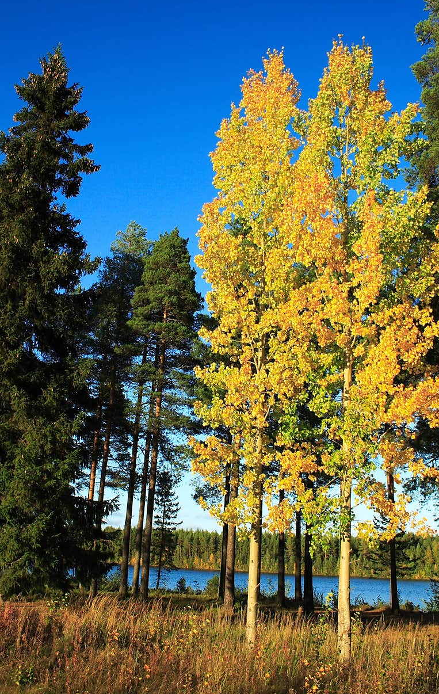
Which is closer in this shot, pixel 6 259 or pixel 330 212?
pixel 330 212

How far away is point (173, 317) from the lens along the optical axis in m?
26.8

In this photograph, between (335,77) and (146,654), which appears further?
(335,77)

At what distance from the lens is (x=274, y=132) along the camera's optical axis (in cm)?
1315

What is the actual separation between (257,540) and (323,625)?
2.09 m

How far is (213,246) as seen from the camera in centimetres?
1237

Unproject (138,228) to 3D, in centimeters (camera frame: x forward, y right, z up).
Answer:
(3494, -533, 780)

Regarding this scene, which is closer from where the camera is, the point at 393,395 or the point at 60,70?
the point at 393,395

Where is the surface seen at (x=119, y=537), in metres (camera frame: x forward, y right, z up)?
(29.74, -5.63, -10.80)

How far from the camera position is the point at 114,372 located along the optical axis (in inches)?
1079

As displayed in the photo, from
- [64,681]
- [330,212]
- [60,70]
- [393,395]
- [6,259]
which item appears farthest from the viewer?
[60,70]

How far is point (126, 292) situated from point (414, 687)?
1029 inches

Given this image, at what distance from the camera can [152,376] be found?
81.4ft

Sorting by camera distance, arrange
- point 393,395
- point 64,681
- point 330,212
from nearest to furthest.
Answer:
point 64,681, point 393,395, point 330,212

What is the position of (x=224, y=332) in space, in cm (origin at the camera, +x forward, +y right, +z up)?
(1289, 11, 35)

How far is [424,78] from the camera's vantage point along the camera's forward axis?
2188 cm

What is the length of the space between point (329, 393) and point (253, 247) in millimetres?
4117

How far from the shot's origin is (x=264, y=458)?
11421 mm

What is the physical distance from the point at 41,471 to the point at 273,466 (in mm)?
13923

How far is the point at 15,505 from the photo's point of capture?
1259 cm

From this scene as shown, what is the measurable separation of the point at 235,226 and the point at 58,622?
9.66m

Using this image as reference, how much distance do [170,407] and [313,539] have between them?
15.9 metres

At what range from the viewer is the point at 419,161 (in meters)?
21.0
